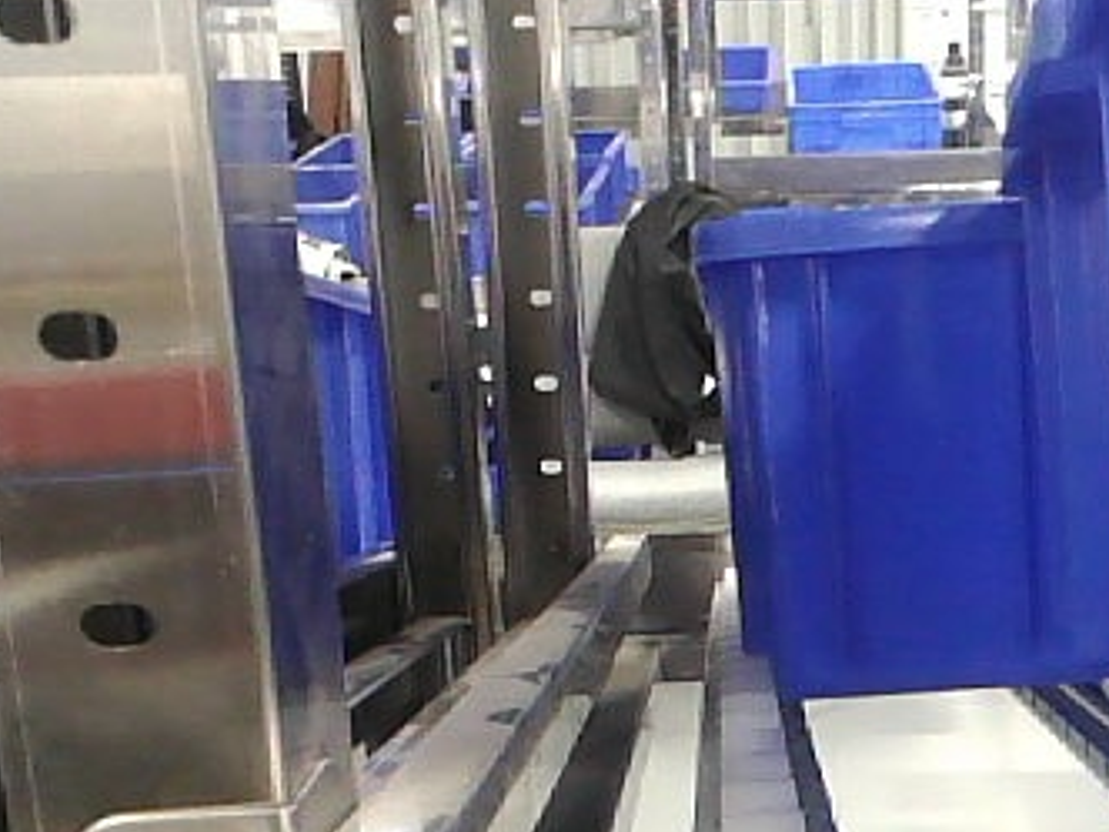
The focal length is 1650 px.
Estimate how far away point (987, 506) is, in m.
0.586
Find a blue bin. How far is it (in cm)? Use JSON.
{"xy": [930, 536], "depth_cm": 58.8}
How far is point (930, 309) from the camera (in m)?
0.570
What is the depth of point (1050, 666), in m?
0.601
